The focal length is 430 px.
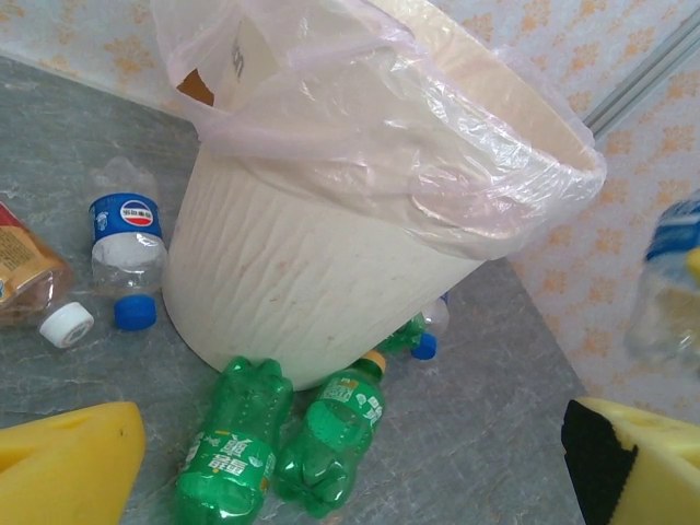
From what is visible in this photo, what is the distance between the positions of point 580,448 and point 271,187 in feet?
0.66

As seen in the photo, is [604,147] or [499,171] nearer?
[499,171]

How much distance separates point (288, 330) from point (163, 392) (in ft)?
0.38

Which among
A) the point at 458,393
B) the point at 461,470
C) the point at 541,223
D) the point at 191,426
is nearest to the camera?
the point at 541,223

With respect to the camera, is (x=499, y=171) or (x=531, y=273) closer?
(x=499, y=171)

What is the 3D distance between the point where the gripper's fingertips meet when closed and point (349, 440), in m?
0.27

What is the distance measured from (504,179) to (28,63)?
0.57 metres

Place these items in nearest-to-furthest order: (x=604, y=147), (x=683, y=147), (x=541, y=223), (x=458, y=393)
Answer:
(x=541, y=223) < (x=458, y=393) < (x=683, y=147) < (x=604, y=147)

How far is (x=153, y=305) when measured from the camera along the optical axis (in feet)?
1.15

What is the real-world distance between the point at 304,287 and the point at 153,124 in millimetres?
394

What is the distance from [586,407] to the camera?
83 mm

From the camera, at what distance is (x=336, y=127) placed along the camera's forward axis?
0.20 meters

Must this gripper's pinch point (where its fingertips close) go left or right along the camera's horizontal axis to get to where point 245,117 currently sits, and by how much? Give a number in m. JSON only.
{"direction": "left", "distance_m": 0.052}

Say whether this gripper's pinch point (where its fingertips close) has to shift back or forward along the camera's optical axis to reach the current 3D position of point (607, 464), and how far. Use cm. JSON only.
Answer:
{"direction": "back", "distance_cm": 1.7}

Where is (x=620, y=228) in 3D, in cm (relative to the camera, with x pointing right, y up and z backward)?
(50.1, 6.5, -77.4)

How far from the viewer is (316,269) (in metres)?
0.27

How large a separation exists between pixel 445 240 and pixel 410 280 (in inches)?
1.77

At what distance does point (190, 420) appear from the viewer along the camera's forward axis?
33.7cm

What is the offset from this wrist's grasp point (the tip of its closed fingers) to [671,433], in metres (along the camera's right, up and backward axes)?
(0.053, 0.006, 0.022)

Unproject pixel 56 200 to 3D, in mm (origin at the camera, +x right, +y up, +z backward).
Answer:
(-269, 59, -398)

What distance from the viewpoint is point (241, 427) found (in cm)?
29.4

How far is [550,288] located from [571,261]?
6.6 centimetres

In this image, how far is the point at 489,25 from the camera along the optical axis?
646 millimetres

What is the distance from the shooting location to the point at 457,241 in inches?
9.71

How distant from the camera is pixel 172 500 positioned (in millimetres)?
295

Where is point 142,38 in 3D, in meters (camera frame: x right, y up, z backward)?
(-0.257, 0.286, -0.542)

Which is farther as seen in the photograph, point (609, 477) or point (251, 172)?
point (251, 172)
